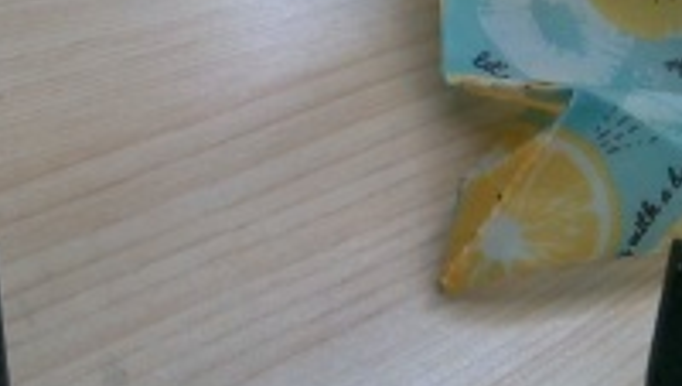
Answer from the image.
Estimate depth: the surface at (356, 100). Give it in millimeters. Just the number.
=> 222
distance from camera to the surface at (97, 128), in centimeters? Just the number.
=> 19.8
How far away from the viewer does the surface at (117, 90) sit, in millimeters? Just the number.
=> 208
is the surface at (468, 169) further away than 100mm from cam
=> Yes
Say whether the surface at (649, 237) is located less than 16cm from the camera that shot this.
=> No
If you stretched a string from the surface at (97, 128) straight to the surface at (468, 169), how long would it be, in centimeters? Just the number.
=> 10.3
